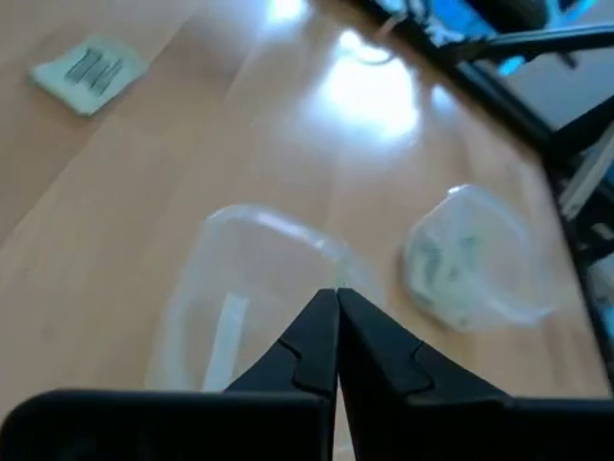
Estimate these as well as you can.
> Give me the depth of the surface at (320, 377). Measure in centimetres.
About 6.1 cm
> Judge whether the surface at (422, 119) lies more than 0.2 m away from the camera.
Yes
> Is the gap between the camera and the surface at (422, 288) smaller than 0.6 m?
Yes
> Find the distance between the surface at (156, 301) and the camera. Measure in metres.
About 0.180 m
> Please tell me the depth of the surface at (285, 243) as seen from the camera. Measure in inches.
About 9.6 in
